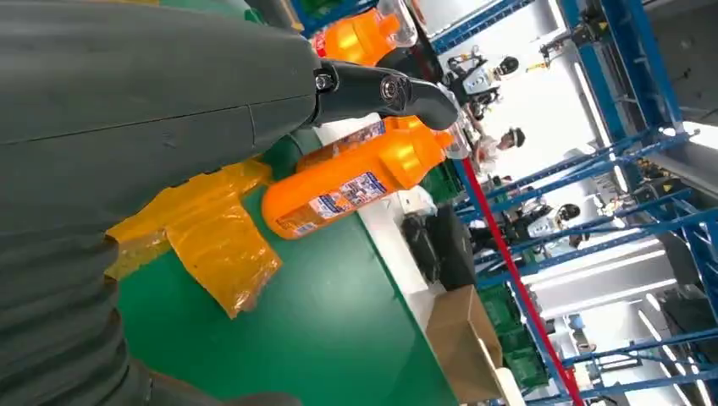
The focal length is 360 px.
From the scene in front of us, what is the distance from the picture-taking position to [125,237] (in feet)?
1.12

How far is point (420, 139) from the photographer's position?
470mm
